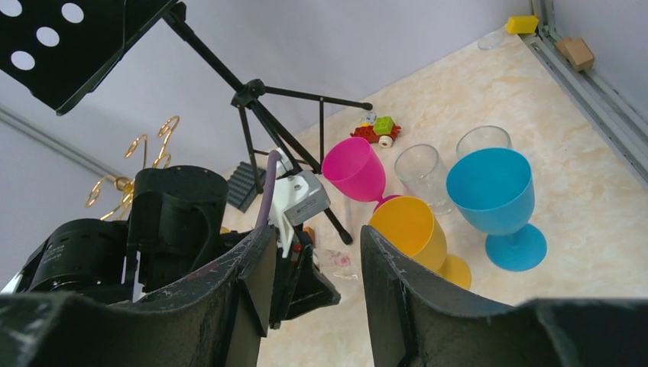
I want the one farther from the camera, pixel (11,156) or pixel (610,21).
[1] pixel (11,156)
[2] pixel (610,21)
1
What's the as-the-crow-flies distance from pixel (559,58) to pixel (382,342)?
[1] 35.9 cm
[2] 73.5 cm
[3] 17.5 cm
2
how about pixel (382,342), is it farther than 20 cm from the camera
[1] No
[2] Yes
1
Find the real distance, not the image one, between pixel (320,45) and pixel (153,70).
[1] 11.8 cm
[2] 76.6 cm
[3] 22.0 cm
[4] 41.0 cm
4
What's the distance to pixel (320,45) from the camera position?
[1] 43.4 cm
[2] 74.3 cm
2
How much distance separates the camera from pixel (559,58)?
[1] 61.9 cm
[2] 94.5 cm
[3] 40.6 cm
1
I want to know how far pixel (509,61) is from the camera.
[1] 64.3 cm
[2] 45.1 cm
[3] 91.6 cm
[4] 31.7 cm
1
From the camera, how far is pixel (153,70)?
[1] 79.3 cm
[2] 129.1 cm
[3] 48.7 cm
1
